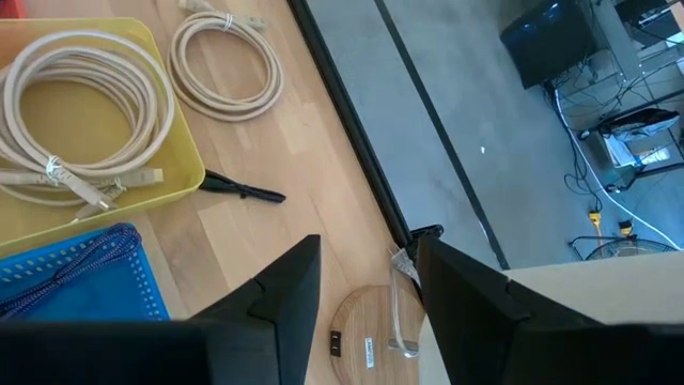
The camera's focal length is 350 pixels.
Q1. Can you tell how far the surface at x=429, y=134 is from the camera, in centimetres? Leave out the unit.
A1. 187.6

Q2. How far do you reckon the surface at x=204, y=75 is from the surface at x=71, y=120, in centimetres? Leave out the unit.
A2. 15.4

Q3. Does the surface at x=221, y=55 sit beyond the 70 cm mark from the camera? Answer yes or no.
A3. no

